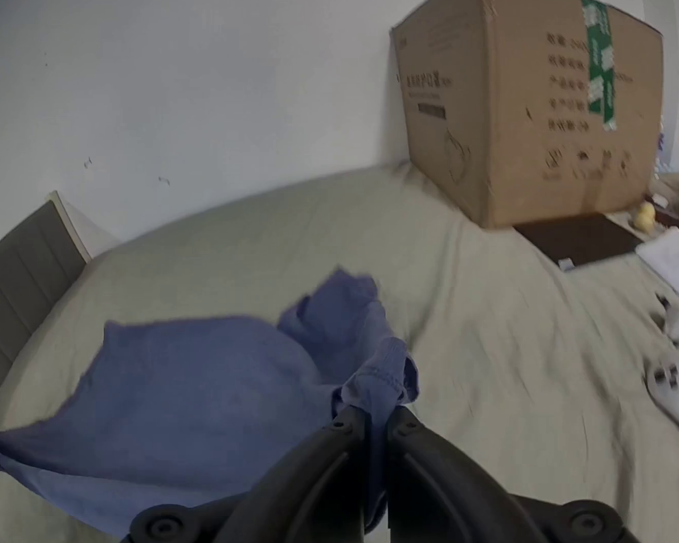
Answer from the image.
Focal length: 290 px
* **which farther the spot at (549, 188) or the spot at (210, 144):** The spot at (210, 144)
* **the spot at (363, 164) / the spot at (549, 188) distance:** 707 mm
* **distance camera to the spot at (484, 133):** 431 mm
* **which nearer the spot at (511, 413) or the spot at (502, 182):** The spot at (511, 413)
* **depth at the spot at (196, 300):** 529 mm
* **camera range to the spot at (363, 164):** 1048 mm
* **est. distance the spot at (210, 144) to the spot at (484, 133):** 916 mm
